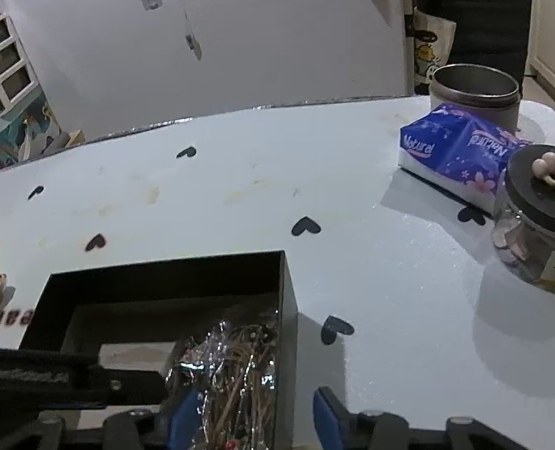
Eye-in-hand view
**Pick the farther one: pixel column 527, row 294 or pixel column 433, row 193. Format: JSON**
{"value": "pixel column 433, row 193"}

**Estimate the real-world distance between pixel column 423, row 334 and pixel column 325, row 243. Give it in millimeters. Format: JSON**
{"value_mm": 126}

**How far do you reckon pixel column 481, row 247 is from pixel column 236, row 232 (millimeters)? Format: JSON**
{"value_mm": 235}

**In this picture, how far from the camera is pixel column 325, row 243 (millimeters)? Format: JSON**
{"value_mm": 371}

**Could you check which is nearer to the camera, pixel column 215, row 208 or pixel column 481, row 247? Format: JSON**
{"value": "pixel column 481, row 247"}

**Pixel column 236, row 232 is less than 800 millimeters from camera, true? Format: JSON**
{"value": true}

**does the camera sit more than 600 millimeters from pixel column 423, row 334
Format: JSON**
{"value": false}

